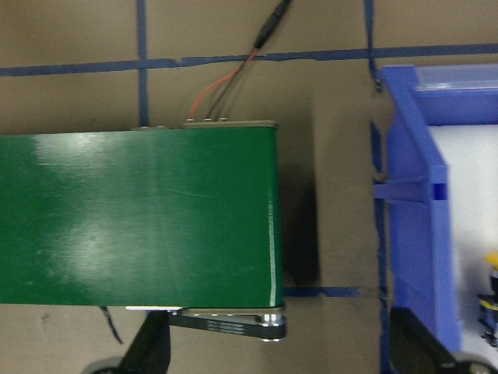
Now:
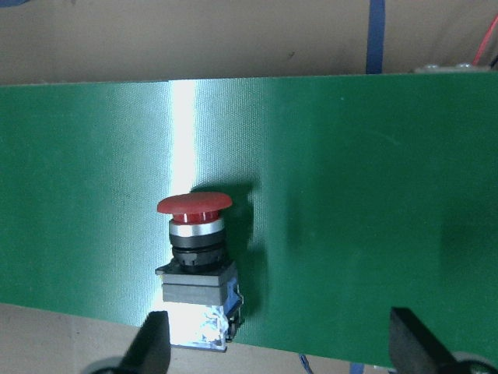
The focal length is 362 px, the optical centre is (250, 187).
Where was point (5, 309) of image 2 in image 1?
out of view
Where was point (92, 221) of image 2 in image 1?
out of view
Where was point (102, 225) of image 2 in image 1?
out of view
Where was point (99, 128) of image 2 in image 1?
out of view
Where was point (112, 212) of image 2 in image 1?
out of view
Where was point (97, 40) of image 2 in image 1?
out of view
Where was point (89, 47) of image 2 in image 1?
out of view
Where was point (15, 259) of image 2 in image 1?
out of view
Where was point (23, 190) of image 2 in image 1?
out of view
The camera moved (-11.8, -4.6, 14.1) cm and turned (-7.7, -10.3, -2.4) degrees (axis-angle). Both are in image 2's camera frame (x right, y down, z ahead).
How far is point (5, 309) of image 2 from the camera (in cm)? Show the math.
Same point in image 1: out of view, so can't triangulate
Estimated depth ≈ 35.9 cm
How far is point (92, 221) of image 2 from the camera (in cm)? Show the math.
Same point in image 1: out of view, so can't triangulate
Estimated depth ≈ 23.4 cm
